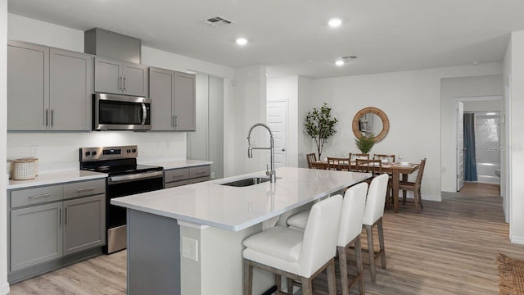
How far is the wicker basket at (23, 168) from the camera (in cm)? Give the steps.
Opposite edges: (11, 168), (38, 168)
Actual span ≈ 25.3 cm
Span in pixels = 38 - 11 = 27 px
Focal length ≈ 340 px
Distance = focal length * actual span / span in pixels = 340 * 25.3 / 27 = 318.6 cm
